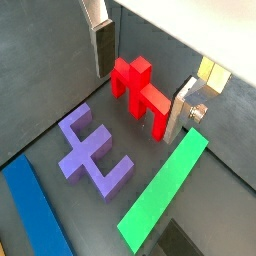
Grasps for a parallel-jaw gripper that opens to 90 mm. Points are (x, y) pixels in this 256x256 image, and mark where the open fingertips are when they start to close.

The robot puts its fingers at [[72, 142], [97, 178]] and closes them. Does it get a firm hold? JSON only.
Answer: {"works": false, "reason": "too_narrow"}

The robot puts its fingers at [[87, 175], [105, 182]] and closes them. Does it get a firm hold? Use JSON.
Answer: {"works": false, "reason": "too_narrow"}

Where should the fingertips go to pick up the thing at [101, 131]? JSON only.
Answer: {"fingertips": [[64, 154], [104, 163]]}

